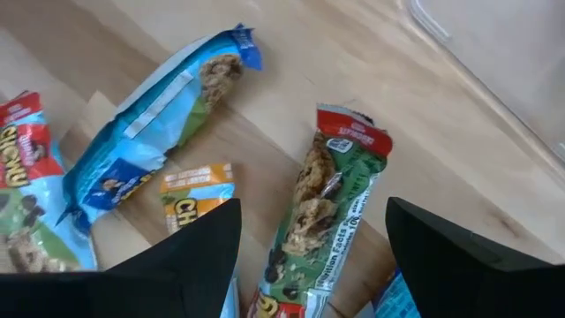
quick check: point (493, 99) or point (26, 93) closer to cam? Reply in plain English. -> Weighing point (493, 99) against point (26, 93) for camera distance, the nearer is point (493, 99).
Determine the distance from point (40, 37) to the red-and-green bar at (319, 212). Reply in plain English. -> A straight line from point (40, 37) to the red-and-green bar at (319, 212) would be 19.6 cm long.
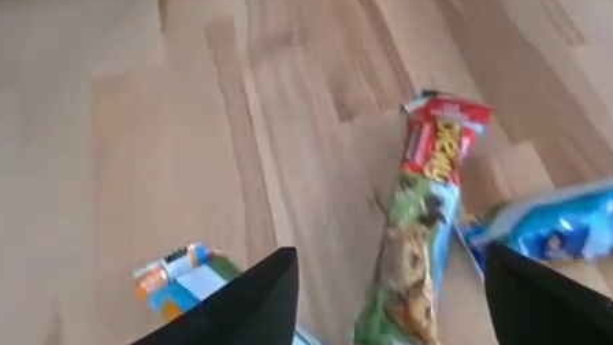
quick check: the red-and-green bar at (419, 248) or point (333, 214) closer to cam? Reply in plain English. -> Weighing the red-and-green bar at (419, 248) against point (333, 214) for camera distance, the nearer is the red-and-green bar at (419, 248).
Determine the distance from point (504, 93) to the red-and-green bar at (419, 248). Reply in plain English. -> A straight line from point (504, 93) to the red-and-green bar at (419, 248) would be 10.7 cm long.
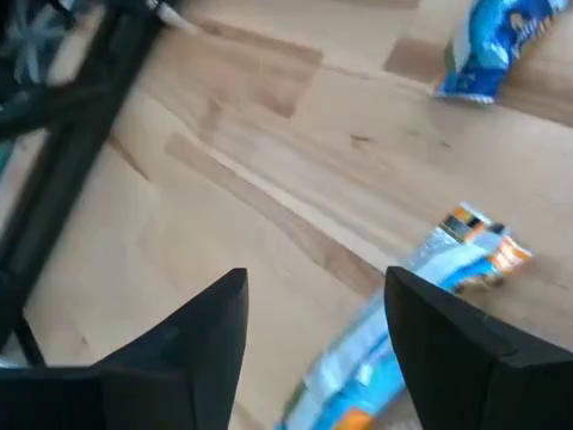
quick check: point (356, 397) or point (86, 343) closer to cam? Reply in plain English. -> Weighing point (356, 397) against point (86, 343) for camera distance, the nearer is point (356, 397).
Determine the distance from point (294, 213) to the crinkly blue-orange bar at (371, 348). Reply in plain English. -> A straight line from point (294, 213) to the crinkly blue-orange bar at (371, 348) would be 8.6 cm long.
